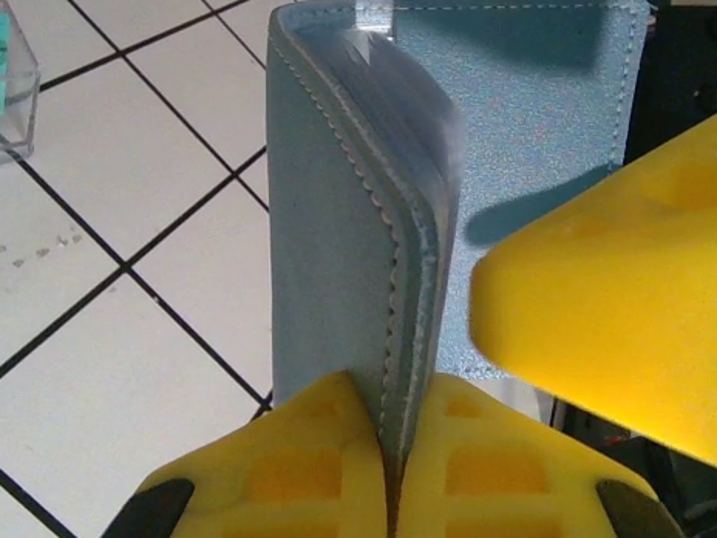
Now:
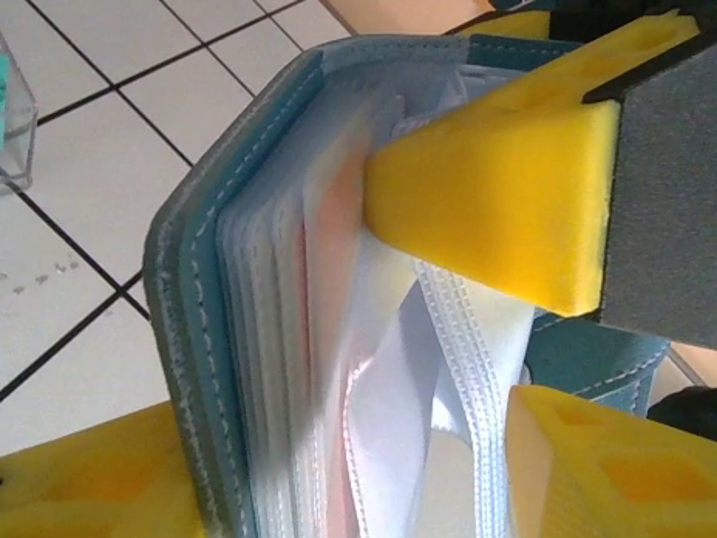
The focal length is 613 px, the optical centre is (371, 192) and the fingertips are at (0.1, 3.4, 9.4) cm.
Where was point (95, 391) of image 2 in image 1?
[97, 370]
